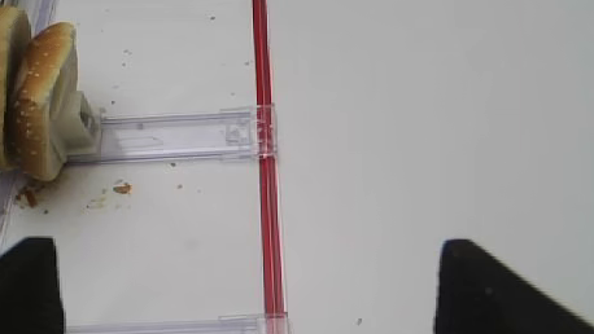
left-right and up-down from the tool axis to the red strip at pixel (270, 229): 0.5 in to the right, 4.9 in down
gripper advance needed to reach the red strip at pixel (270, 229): 8.5 in
